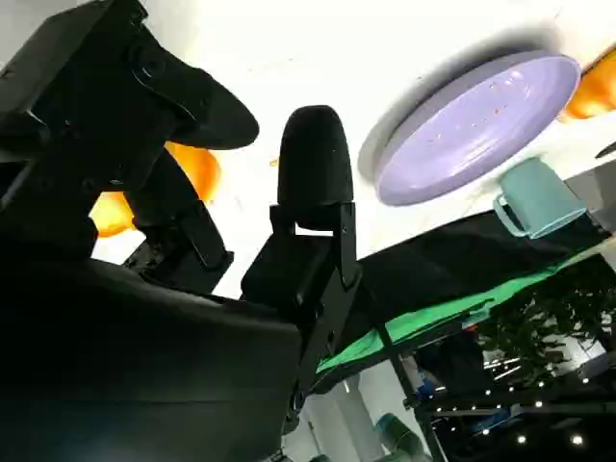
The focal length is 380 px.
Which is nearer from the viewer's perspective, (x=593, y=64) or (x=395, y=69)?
(x=395, y=69)

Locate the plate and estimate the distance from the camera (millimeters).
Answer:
(473,125), 357 millimeters

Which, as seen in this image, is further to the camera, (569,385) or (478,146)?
(569,385)

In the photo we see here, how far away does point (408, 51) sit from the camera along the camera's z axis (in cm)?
24.1

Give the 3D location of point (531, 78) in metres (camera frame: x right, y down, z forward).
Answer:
(0.188, -0.132, 0.314)

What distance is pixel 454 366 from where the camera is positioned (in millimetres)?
3461

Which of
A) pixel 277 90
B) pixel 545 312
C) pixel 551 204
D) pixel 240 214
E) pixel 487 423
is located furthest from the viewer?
pixel 487 423

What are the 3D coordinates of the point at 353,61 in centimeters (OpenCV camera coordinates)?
(2.8, -10.6, 23.0)

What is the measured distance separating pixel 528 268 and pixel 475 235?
165 millimetres

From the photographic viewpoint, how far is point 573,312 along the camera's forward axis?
3.75 meters

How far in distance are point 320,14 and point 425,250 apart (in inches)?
34.81

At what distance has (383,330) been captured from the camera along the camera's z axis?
3.046ft

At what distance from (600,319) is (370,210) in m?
4.32

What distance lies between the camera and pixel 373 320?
0.93 m

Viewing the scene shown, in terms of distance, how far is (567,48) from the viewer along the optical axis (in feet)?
1.02

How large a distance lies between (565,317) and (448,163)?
426.7 cm

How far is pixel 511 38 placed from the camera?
10.66 inches

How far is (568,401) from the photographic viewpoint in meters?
4.63
